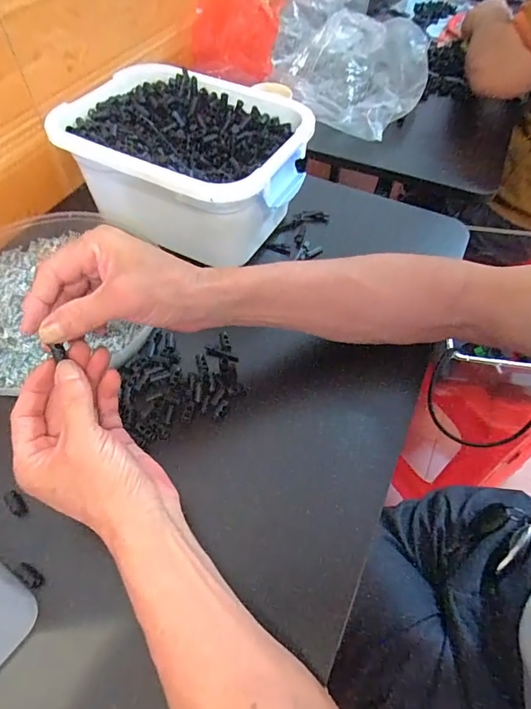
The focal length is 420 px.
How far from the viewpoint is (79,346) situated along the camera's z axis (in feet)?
1.018

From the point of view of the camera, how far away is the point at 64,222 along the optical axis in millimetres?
490

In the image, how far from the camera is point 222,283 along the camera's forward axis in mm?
316

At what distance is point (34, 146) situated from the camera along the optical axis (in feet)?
1.612

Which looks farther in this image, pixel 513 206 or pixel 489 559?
pixel 513 206

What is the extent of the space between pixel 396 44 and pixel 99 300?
79.8cm

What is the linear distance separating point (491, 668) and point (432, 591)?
0.073 meters

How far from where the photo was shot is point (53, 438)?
0.973 feet

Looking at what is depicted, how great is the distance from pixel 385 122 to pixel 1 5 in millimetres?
513

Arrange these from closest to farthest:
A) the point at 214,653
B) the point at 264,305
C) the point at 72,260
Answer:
the point at 214,653
the point at 72,260
the point at 264,305

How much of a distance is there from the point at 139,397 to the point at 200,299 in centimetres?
13.3

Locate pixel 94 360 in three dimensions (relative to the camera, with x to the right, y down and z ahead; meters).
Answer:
(-0.128, 0.005, 0.314)

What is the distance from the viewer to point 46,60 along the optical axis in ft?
1.553

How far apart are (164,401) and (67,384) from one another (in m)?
0.112

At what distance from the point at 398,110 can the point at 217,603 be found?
71.6 centimetres

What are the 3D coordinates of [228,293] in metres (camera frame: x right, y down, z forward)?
(-0.028, -0.046, 0.318)

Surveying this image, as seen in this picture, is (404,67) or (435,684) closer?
(435,684)

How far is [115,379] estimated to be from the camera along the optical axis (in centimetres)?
31.7

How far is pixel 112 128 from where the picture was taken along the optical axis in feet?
1.511

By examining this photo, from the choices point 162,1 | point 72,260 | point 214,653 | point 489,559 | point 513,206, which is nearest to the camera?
point 214,653

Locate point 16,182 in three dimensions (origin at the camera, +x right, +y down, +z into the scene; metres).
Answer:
(-0.293, -0.202, 0.497)

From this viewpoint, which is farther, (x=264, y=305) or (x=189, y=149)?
(x=189, y=149)

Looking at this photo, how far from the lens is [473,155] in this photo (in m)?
0.741
